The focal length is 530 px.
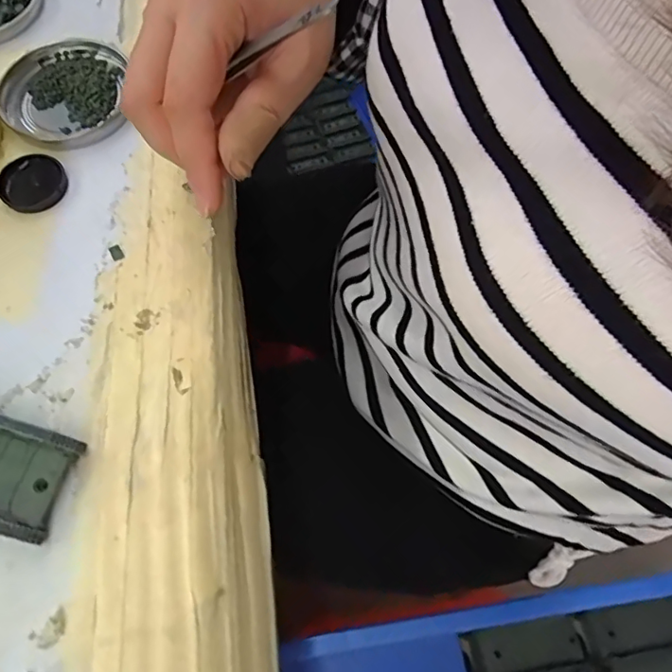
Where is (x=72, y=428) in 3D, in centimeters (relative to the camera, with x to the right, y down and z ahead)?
(-11.9, 4.1, 23.3)

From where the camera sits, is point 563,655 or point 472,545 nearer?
point 563,655

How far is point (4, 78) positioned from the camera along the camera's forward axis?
0.30 meters

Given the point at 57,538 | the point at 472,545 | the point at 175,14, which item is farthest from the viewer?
the point at 472,545

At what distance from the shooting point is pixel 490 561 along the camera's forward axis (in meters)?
0.55

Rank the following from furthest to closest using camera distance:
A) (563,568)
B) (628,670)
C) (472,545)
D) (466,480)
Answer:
(472,545), (628,670), (563,568), (466,480)

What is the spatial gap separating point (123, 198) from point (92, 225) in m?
0.02

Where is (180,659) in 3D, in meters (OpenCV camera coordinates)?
(-0.059, 0.121, 0.199)

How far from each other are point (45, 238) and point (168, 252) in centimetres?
6.9

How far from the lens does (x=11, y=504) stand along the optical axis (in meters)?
0.21

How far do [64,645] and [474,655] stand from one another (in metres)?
0.37

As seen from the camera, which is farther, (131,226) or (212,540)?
(131,226)

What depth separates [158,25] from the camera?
0.649ft

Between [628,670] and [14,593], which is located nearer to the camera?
[14,593]

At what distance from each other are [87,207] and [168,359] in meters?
0.10

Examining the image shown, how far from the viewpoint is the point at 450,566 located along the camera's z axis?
21.85 inches

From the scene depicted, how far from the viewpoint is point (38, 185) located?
0.921 ft

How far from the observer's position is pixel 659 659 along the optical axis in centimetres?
47.3

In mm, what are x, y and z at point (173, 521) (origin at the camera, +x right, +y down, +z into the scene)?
(-67, 76, 217)

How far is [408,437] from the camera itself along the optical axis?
35.6cm

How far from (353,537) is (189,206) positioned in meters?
0.41

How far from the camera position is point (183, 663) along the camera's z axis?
0.652ft

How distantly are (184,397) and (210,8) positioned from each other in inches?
6.22
